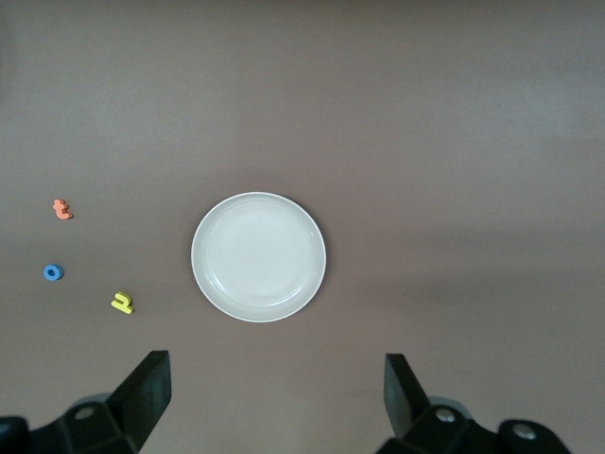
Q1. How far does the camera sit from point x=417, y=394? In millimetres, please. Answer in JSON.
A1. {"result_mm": 115}

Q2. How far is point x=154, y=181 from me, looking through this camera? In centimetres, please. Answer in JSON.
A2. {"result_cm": 54.5}

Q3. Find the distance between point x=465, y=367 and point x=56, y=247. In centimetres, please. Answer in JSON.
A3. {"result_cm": 67.9}

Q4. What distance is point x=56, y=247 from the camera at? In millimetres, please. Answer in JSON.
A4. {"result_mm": 566}

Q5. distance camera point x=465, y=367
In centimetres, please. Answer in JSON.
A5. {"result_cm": 59.1}

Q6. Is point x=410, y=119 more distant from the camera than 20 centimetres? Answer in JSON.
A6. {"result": true}

